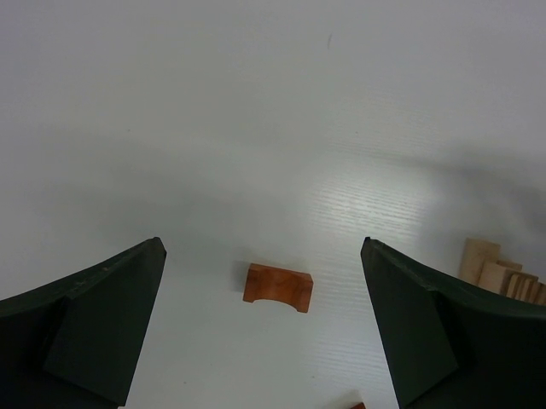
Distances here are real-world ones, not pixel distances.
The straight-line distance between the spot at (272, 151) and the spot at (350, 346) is 0.205 meters.
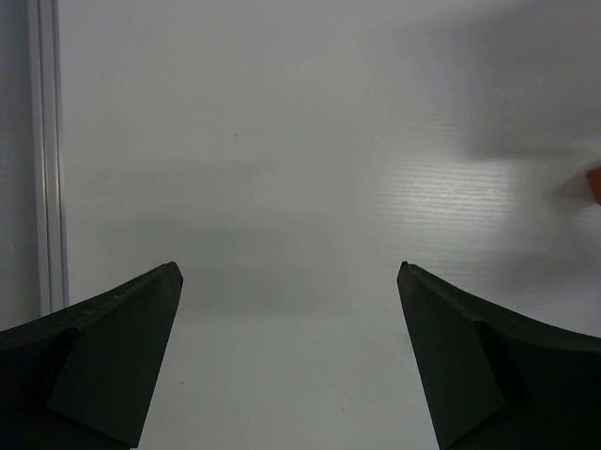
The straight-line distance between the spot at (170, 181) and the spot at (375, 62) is 0.197 meters.
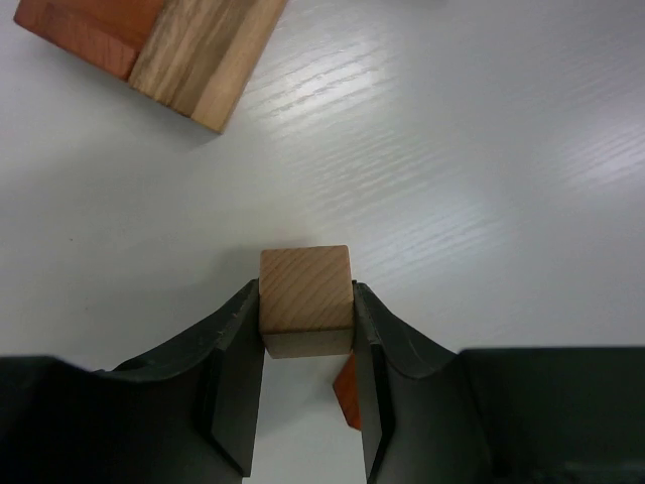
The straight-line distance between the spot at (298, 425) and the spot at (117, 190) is 0.131 meters.
